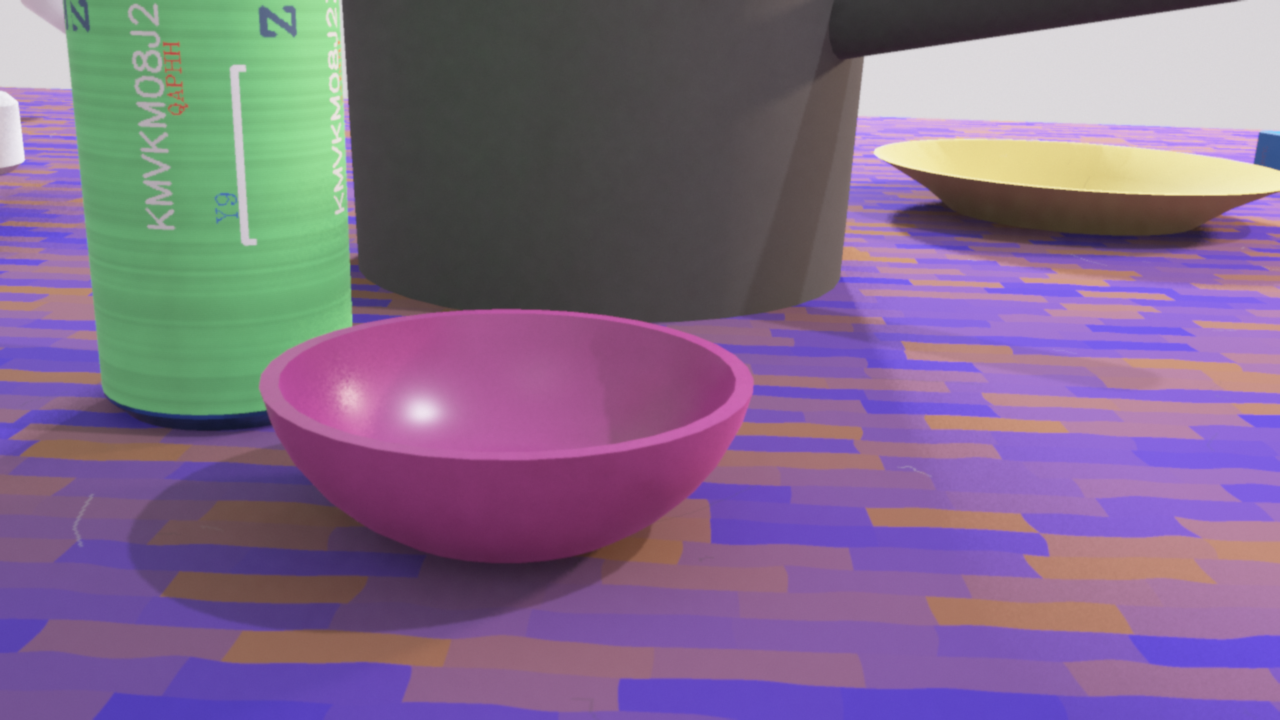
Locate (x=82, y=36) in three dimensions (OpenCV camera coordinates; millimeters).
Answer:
(-106, -61, 229)

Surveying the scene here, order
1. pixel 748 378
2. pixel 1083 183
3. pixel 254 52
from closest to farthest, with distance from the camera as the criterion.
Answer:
pixel 748 378 → pixel 254 52 → pixel 1083 183

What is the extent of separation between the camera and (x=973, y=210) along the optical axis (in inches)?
20.50

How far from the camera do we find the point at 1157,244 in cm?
48.3

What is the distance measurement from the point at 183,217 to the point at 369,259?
5.72 inches

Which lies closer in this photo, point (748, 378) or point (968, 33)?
point (748, 378)

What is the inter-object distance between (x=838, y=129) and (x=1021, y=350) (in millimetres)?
88

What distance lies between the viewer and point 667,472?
180 mm

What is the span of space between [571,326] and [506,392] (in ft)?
0.061

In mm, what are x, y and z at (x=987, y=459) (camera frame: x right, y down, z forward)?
(72, 20, 249)

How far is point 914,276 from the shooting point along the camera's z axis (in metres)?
0.413

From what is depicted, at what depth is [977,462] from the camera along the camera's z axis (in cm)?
24.7

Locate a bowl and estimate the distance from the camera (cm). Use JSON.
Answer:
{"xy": [506, 408], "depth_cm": 23.9}

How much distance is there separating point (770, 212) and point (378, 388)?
0.511 ft

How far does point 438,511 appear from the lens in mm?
173

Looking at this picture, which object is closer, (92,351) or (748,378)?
(748,378)

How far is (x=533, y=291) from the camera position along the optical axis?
1.117 feet

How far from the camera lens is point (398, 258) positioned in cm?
36.1
